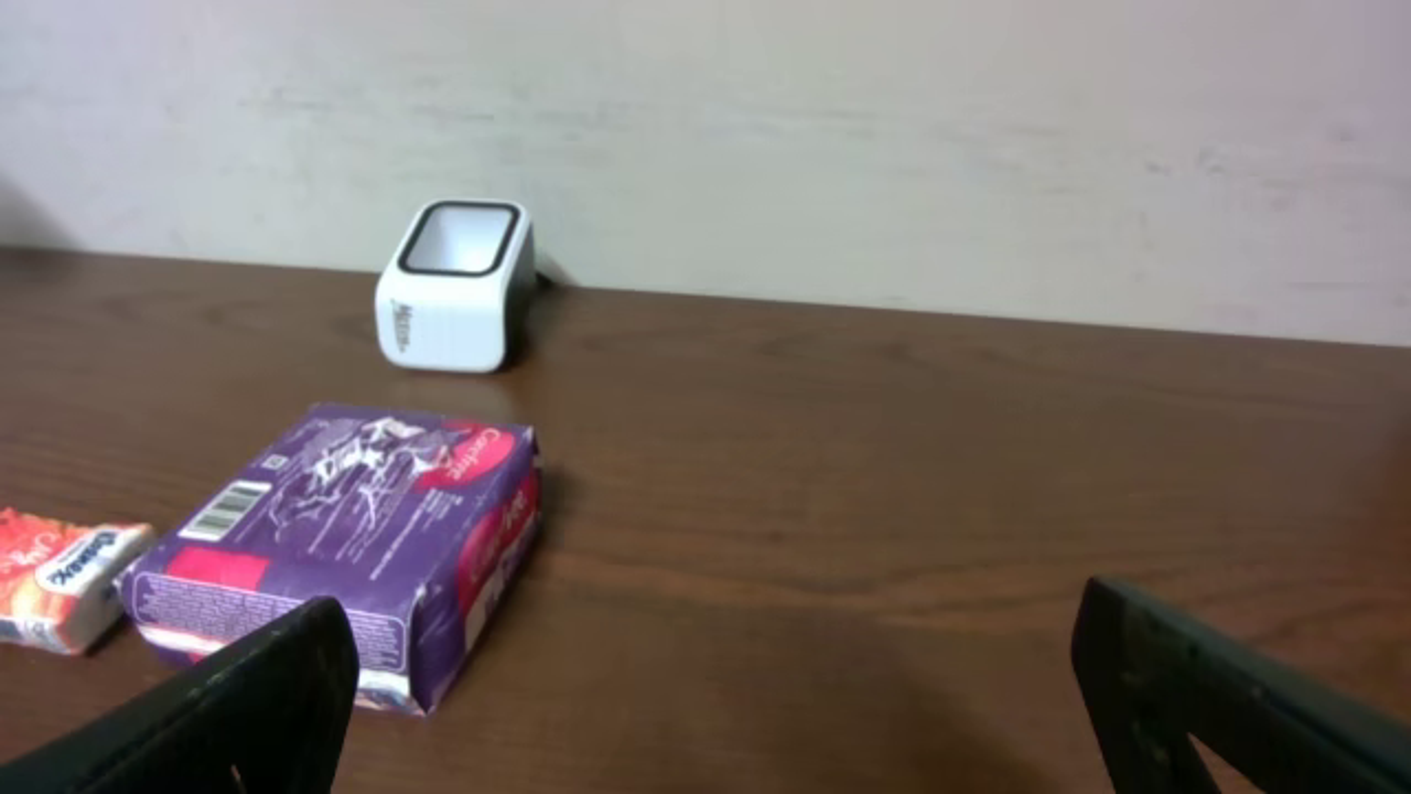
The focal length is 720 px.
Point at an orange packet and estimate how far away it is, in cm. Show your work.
Position in the image: (60, 559)
Edges: (62, 651), (77, 526)
Size in pixels = √((77 − 62)² + (651 − 526)²) = 126 px
Real size ≈ 5.2 cm
Depth = focal length × real size / size in pixels = 720 × 5.2 / 126 = 29.7 cm
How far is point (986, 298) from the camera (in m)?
0.586
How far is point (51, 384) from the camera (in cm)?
45.8
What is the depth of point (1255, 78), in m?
0.485
